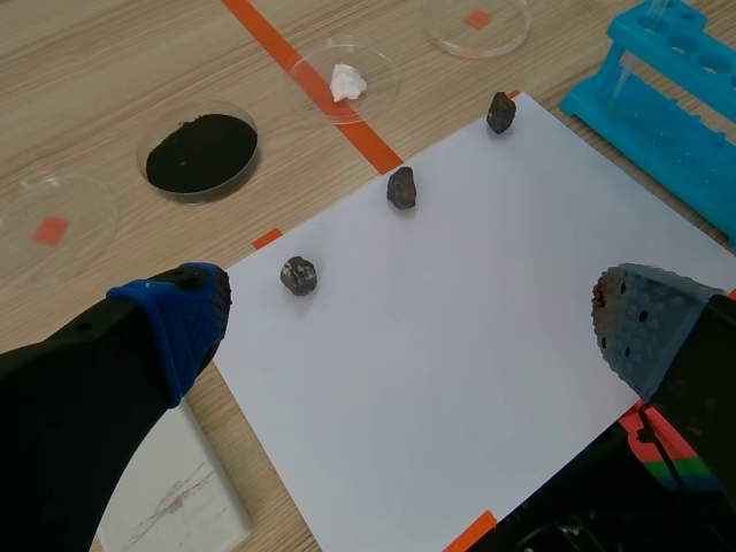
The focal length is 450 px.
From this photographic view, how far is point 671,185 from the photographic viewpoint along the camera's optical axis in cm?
29.2

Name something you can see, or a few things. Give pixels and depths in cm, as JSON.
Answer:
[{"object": "black powder dish", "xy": [201, 153], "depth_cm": 33.2}, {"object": "white sheet", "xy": [483, 263], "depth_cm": 28.6}]

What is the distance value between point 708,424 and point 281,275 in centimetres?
22.9

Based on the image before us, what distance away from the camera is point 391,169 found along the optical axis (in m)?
0.323

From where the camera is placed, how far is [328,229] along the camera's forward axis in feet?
0.990

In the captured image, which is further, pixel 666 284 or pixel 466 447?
pixel 466 447

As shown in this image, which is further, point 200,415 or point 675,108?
point 675,108

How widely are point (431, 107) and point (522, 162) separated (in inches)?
3.31

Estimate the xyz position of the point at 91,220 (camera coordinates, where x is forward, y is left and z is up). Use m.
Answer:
(0.312, 0.195, 0.044)

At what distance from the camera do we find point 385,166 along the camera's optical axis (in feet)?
1.063

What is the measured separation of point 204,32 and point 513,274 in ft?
1.120

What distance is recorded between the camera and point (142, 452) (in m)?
0.230

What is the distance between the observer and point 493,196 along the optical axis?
309 millimetres

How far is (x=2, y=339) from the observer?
274mm

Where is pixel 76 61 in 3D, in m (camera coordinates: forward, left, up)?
(0.385, 0.254, 0.192)

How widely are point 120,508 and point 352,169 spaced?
245mm

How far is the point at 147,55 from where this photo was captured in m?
0.386

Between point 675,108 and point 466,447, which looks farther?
point 675,108
